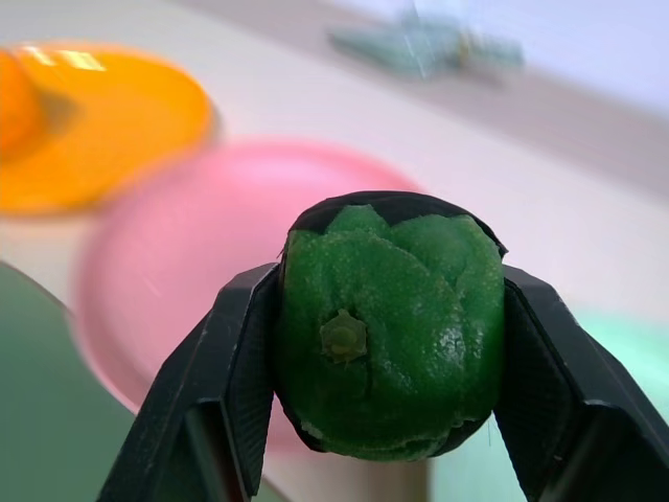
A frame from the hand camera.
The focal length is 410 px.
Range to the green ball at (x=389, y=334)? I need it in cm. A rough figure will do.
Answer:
~7 cm
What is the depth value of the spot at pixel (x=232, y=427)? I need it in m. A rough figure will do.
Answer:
~0.06 m
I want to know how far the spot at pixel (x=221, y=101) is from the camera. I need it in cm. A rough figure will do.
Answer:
~35 cm
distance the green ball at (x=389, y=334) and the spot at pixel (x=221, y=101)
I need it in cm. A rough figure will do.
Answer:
~33 cm
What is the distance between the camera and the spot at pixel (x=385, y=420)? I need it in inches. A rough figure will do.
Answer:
~3 in
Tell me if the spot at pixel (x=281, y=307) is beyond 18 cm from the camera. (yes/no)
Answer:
No
